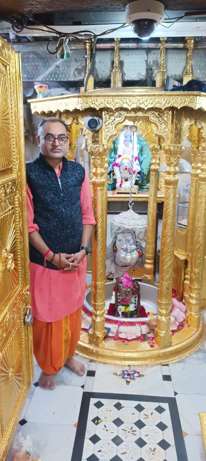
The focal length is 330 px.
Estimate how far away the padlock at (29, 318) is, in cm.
144.3
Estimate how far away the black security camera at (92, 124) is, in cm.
205.7
